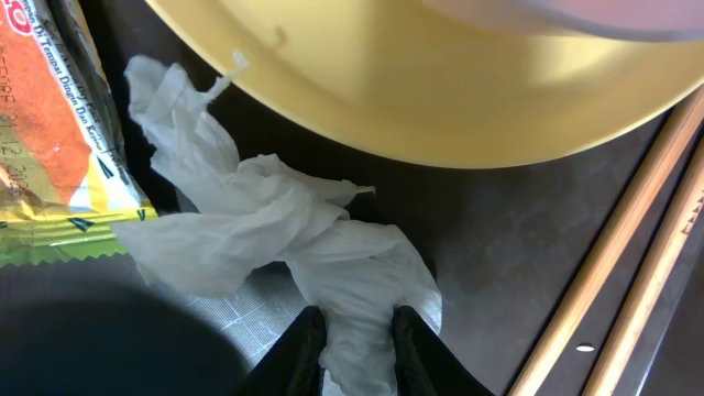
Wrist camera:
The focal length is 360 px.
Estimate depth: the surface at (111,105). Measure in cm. The surface at (111,105) is at a depth of 8.4 cm.
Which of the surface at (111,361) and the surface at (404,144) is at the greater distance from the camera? For the surface at (111,361) versus the surface at (404,144), the deeper object is the surface at (111,361).
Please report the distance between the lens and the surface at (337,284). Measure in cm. The surface at (337,284) is at a depth of 9.0 cm.
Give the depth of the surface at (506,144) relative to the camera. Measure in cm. The distance between the camera and the surface at (506,144) comes out to 9.1 cm.
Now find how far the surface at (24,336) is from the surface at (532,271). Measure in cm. Going straight from the surface at (532,271) to the surface at (24,336) covers 15.5 cm.
